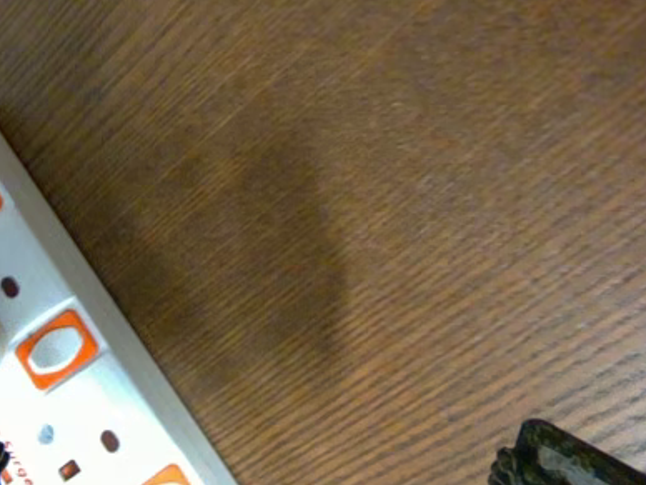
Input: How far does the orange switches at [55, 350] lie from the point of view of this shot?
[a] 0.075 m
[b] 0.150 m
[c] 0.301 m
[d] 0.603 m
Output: [b] 0.150 m
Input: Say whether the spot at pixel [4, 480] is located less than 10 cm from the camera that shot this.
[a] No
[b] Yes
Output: [a] No
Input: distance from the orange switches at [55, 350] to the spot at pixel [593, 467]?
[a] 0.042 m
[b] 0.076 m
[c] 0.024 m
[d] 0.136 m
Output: [d] 0.136 m
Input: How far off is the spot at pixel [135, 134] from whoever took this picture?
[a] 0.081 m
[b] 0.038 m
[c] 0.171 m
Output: [c] 0.171 m
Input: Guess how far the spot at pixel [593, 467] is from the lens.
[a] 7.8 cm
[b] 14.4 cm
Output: [a] 7.8 cm
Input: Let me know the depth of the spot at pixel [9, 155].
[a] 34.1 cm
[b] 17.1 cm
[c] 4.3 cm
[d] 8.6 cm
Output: [b] 17.1 cm
